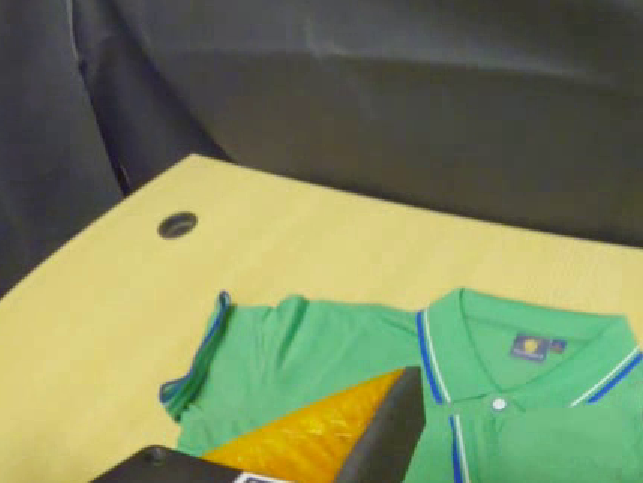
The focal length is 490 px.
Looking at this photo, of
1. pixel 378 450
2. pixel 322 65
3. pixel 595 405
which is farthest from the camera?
pixel 322 65

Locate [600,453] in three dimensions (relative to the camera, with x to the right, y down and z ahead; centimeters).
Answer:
(16.1, 16.9, 25.3)

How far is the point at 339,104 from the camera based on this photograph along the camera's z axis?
19.68 inches

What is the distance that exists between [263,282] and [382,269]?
0.122 metres

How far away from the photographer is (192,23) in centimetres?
55.2

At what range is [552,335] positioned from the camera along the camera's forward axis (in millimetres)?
347

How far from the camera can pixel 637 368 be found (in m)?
0.298

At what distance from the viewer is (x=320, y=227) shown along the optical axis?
1.781ft

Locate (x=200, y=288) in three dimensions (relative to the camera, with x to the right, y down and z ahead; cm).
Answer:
(-13.1, 5.7, 49.5)

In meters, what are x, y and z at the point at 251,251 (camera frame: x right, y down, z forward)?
(-0.079, 0.014, 0.531)

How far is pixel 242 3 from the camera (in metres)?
0.488

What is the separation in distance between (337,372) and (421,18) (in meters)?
0.345

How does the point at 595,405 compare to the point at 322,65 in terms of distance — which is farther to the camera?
the point at 322,65

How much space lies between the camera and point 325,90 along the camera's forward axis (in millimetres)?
497

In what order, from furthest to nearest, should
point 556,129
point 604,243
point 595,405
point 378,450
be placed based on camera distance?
point 604,243, point 556,129, point 595,405, point 378,450

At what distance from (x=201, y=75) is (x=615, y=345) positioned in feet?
1.924

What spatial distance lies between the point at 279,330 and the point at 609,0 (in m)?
0.409

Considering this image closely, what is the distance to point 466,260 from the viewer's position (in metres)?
0.450

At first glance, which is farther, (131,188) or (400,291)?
(131,188)

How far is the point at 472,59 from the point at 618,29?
132 mm

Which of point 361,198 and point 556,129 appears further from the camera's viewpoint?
point 361,198

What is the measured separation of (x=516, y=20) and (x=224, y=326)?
1.298ft

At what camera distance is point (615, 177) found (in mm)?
370
